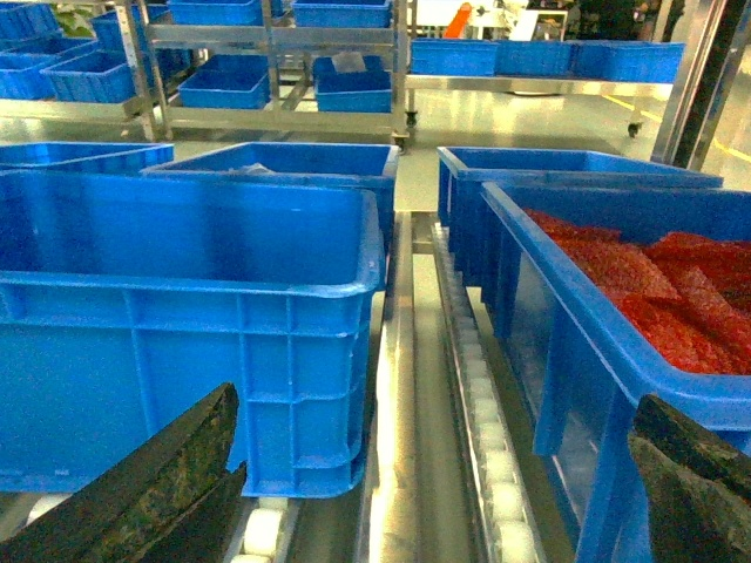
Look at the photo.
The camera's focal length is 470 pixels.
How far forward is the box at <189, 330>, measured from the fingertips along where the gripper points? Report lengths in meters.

Close to 0.146 m.

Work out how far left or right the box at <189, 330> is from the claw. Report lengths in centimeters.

Close to 12.4 cm to the left.

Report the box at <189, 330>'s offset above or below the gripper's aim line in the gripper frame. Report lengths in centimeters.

Move the gripper 8.6 cm down.

